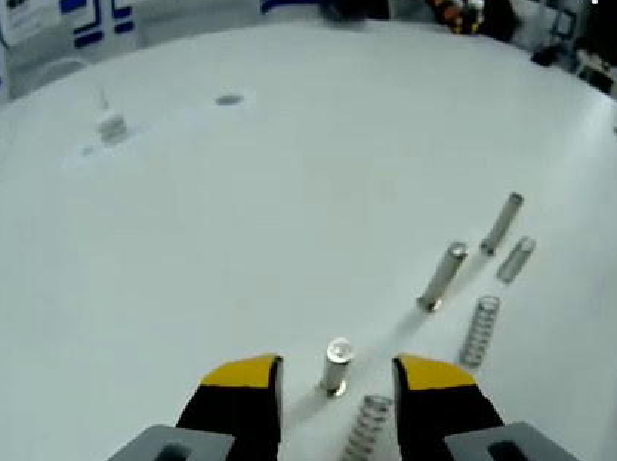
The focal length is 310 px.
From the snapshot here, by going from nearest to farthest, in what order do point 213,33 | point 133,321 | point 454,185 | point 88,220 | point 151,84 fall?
point 133,321, point 88,220, point 454,185, point 151,84, point 213,33

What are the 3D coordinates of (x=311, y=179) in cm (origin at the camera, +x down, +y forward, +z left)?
(-4.7, 28.8, -0.3)

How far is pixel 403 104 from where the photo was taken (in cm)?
42.3

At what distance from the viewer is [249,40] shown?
2.288 feet

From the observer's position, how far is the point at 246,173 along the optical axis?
292mm

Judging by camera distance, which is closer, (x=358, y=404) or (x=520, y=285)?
(x=358, y=404)

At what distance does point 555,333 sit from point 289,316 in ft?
0.65

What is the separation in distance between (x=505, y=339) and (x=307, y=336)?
0.443 ft

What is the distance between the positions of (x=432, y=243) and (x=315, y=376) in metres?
0.14

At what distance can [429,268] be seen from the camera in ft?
0.72

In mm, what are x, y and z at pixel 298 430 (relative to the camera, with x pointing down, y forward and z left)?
(107, 144, 7)

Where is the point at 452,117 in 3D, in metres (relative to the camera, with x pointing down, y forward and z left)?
(-0.166, 0.407, -0.210)

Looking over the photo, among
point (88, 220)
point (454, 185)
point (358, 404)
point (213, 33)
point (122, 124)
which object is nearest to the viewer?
point (358, 404)

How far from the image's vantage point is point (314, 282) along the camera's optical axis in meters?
0.21

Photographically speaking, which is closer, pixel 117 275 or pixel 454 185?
pixel 117 275

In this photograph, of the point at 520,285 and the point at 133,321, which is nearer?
the point at 133,321

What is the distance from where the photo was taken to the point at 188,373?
16.3 cm

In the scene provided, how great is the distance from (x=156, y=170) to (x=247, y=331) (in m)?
0.20

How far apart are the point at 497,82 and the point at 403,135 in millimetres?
476

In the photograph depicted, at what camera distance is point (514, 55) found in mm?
953

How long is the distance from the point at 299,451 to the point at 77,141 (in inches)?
17.70

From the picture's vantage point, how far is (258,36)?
2.425ft

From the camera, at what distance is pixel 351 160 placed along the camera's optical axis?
1.027ft
